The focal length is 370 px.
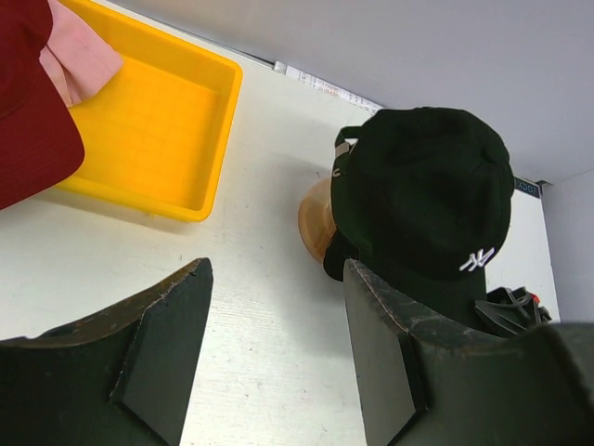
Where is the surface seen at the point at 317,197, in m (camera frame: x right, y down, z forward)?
(0.044, -0.046, 0.574)

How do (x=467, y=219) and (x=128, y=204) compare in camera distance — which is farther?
(x=128, y=204)

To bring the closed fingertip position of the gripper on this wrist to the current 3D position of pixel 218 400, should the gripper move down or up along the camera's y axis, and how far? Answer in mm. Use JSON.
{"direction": "down", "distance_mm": 196}

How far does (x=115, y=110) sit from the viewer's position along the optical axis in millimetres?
489

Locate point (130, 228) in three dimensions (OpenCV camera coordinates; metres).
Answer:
(-0.201, 0.002, 0.457)

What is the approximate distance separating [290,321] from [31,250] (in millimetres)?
327

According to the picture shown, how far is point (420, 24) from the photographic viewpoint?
54.4cm

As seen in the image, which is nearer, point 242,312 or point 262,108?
point 242,312

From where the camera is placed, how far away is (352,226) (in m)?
0.406

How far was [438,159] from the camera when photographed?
355 millimetres

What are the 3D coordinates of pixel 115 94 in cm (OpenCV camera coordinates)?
(-23.9, -18.1, 49.5)

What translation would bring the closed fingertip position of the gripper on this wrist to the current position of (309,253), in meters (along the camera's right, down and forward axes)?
(0.035, 0.023, 0.402)

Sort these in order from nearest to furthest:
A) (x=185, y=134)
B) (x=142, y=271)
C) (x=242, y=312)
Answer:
(x=142, y=271) → (x=242, y=312) → (x=185, y=134)

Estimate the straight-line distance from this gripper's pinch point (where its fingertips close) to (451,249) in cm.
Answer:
26.6

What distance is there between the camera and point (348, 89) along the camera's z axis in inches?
27.19

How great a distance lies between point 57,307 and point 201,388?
0.190 metres

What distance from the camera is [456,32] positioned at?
54.9 centimetres

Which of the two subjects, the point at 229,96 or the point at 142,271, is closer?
the point at 142,271

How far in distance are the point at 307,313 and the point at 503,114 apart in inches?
21.49

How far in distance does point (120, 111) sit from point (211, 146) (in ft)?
0.432

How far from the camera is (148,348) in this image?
0.086 m

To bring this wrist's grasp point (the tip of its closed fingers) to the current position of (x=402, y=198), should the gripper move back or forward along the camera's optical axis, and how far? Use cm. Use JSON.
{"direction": "forward", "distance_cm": 21.6}

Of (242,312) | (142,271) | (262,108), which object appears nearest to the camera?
(142,271)

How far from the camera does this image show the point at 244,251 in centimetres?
51.0

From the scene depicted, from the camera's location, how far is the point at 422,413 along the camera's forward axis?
0.213 feet

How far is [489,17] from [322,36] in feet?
0.802

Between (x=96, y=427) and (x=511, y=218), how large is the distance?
88.7 centimetres
